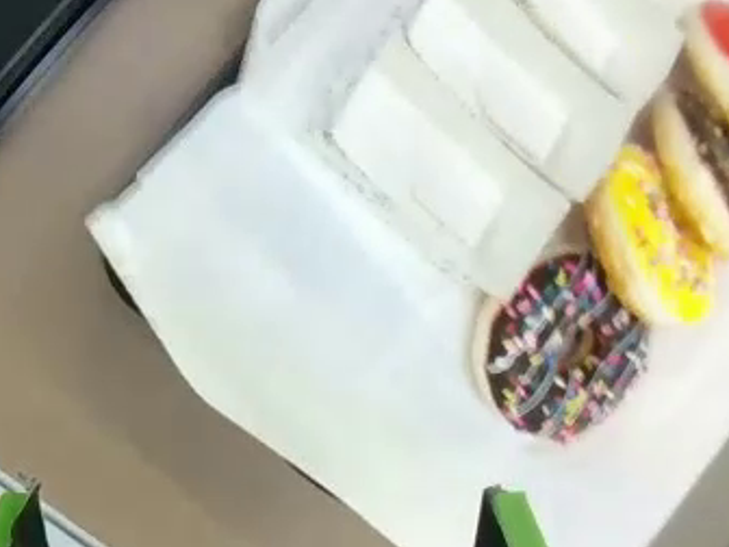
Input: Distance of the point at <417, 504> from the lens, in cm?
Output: 32.8
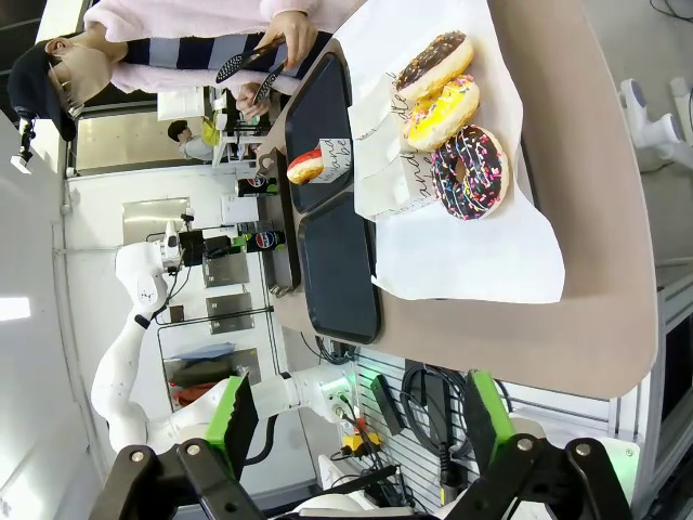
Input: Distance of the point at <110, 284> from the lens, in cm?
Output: 267.2
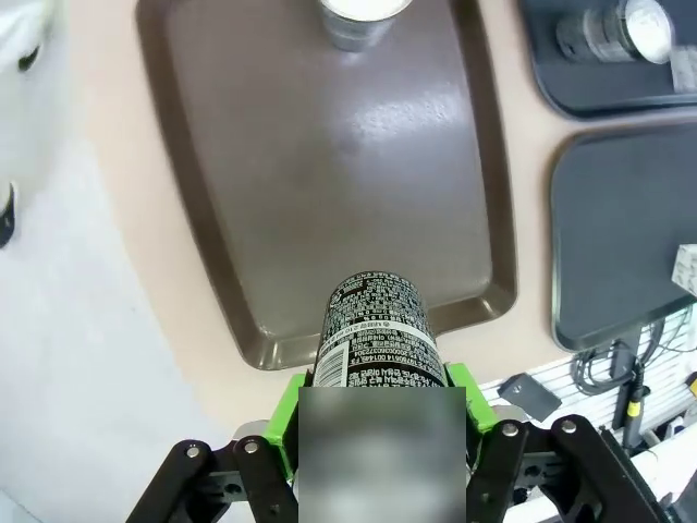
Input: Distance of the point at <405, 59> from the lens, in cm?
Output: 29.9
